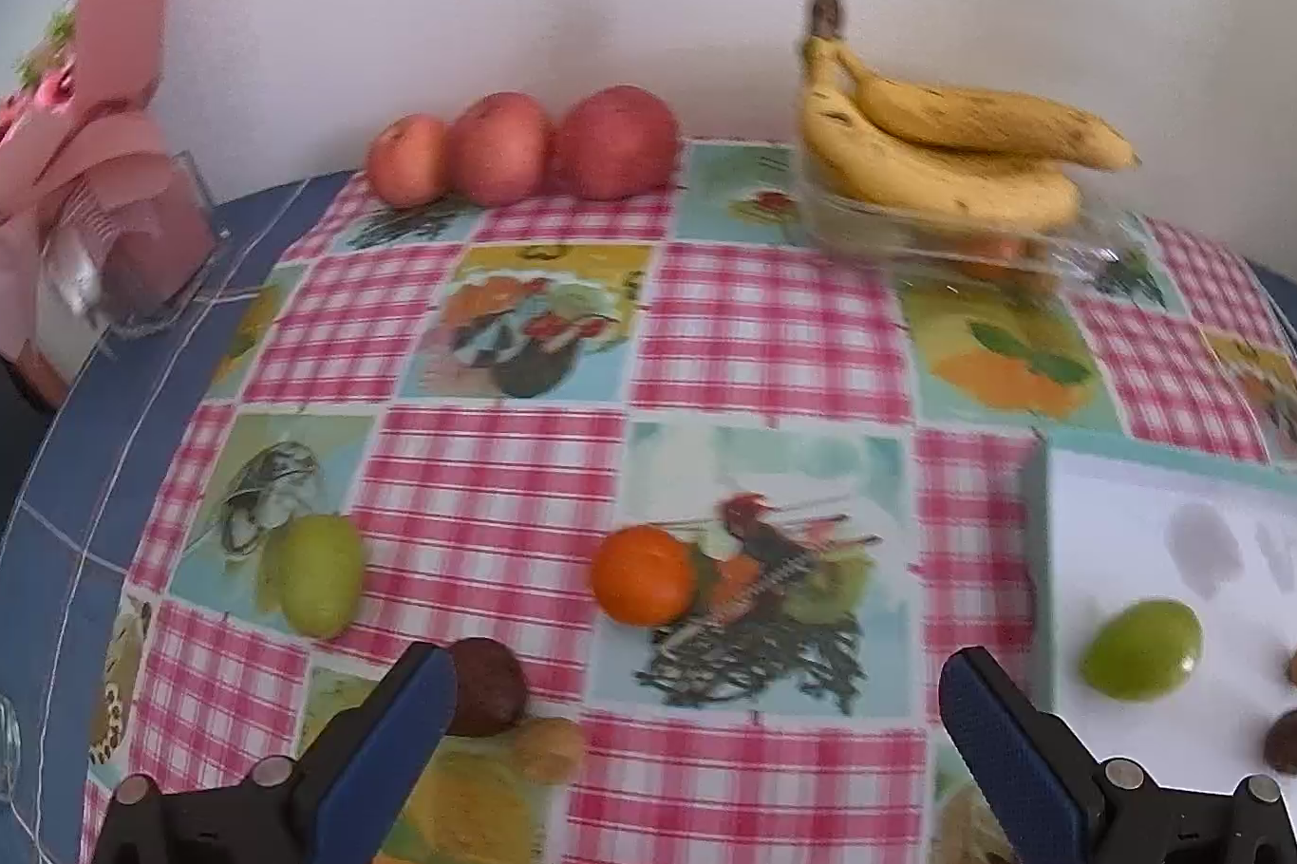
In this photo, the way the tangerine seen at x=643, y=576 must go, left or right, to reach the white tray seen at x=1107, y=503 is right.
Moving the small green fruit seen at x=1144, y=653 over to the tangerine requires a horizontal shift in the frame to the left.
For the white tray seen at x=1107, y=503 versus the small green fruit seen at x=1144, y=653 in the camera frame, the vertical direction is up.
